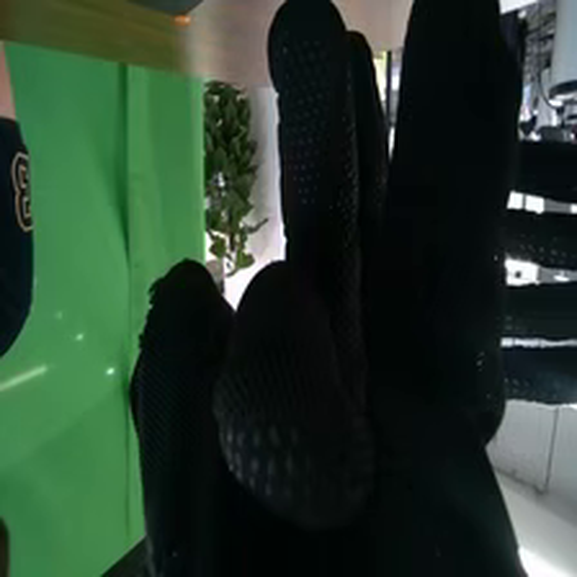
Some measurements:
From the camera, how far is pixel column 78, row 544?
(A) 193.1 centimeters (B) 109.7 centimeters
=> B
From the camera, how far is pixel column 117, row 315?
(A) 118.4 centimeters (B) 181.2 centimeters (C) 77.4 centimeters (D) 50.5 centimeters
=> A
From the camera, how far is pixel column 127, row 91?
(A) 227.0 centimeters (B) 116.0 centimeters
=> B
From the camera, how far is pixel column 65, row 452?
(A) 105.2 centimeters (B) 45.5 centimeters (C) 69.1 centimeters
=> A
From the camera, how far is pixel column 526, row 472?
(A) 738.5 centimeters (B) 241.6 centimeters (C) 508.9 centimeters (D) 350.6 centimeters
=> B
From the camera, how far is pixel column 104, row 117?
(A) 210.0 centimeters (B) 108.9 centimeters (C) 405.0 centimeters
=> B
